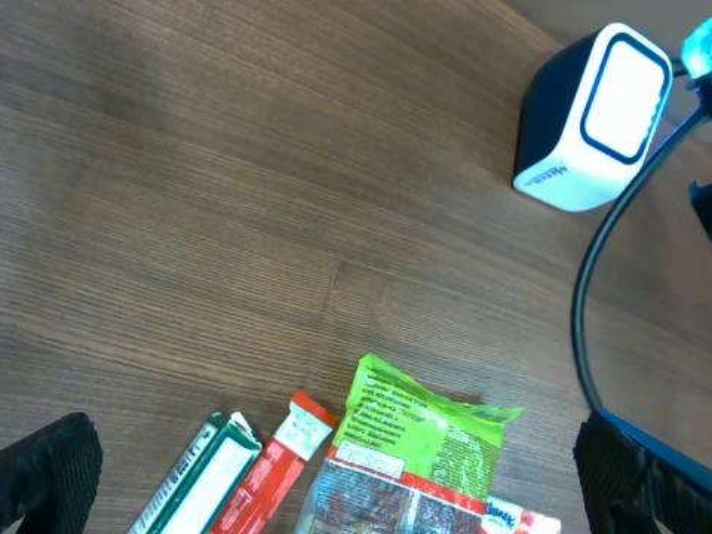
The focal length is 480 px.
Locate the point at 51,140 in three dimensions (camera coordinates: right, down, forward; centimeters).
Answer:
(-16.8, -7.0, 25.8)

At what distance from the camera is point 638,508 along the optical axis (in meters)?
0.080

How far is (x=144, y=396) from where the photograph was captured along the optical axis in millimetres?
263

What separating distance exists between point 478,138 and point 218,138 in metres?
0.215

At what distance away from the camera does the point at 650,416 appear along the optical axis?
45.8 cm

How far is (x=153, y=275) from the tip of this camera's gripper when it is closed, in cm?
21.4

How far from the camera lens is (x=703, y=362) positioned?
1.663ft

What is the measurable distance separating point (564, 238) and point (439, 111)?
0.528ft

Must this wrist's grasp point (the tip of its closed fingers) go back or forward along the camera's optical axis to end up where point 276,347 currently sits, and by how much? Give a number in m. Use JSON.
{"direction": "forward", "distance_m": 0.206}

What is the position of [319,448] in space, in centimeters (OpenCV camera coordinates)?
(-2.3, 11.5, 30.5)

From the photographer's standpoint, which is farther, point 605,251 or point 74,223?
point 605,251

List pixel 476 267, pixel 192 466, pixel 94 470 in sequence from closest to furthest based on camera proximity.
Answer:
1. pixel 94 470
2. pixel 192 466
3. pixel 476 267

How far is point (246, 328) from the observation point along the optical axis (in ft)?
0.966

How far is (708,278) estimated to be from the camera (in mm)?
531

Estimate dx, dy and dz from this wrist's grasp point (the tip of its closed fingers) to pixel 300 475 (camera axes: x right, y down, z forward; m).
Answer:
(-0.031, 0.096, 0.203)

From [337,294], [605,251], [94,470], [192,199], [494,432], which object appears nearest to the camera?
[94,470]

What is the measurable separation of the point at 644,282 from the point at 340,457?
36.1 cm

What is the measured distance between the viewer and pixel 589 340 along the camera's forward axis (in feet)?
1.418

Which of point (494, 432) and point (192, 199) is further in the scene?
point (494, 432)

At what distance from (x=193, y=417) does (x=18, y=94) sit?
0.203 metres

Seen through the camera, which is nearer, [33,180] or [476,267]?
[33,180]

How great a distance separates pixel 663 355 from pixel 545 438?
179 mm

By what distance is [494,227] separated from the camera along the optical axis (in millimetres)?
398

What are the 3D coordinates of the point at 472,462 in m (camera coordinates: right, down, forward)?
(0.080, 0.134, 0.333)

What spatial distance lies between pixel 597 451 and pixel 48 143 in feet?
0.952

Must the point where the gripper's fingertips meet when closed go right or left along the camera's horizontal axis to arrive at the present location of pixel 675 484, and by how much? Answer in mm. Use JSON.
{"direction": "right", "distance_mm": 50}

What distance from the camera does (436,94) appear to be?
38.8 cm
